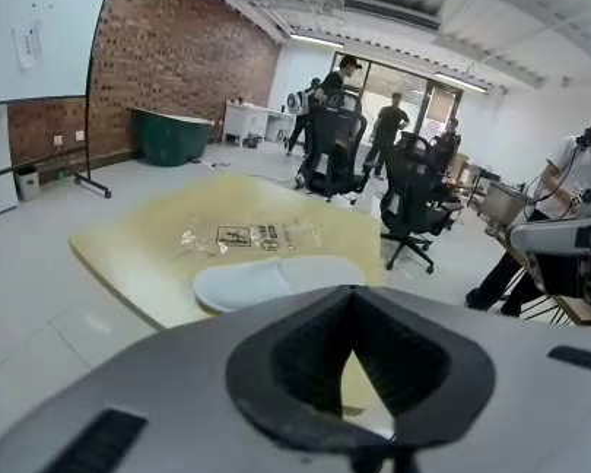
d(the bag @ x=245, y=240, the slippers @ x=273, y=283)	0.18 m.
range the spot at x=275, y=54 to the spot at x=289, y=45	0.48 m.
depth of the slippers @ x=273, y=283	0.38 m.
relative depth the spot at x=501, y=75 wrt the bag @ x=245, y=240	1.84 m.
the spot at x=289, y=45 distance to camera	3.99 m.
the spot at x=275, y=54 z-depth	4.31 m.
